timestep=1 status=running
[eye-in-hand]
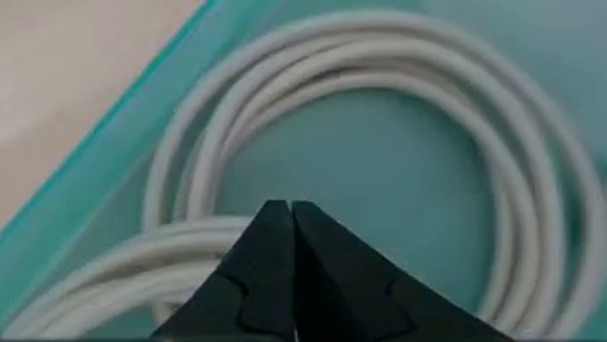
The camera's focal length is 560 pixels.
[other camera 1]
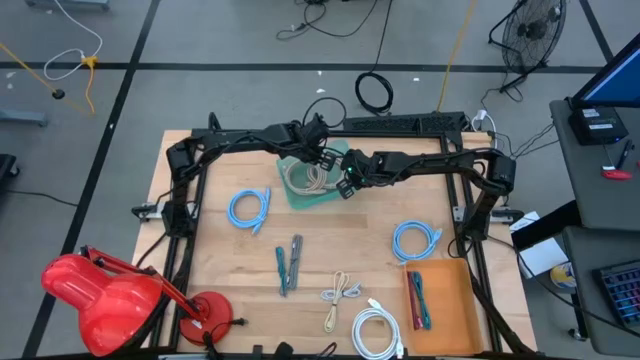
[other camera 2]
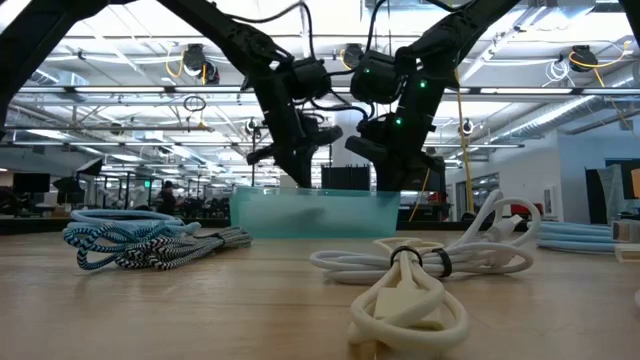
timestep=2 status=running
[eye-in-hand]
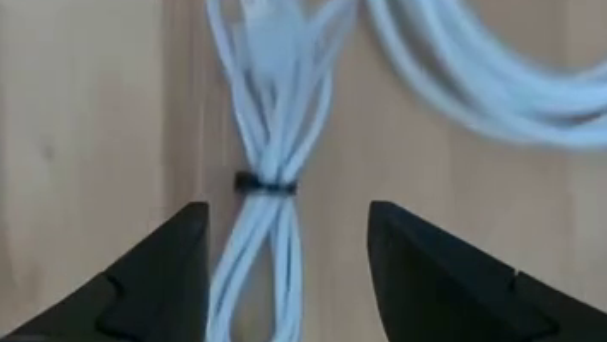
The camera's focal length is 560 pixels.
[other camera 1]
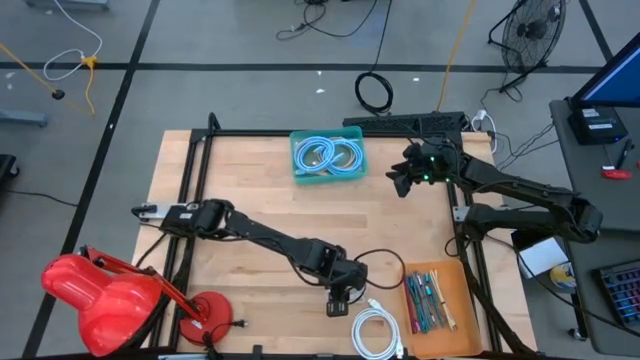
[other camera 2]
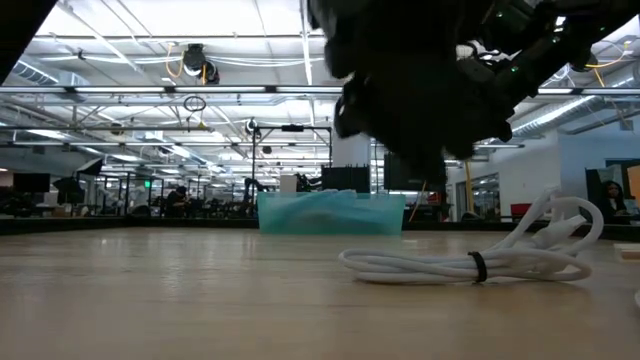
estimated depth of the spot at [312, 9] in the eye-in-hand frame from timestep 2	0.172 m
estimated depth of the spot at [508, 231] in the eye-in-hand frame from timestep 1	0.190 m
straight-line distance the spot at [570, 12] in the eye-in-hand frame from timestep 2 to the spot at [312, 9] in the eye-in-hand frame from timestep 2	0.097 m
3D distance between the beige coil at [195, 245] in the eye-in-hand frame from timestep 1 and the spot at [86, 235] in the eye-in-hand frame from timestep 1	0.041 m
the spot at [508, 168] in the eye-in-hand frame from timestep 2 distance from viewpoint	0.198 m
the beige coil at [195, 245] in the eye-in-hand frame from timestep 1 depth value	0.155 m
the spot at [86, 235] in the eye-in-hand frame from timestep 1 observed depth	0.170 m
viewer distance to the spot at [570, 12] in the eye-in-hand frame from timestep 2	0.204 m
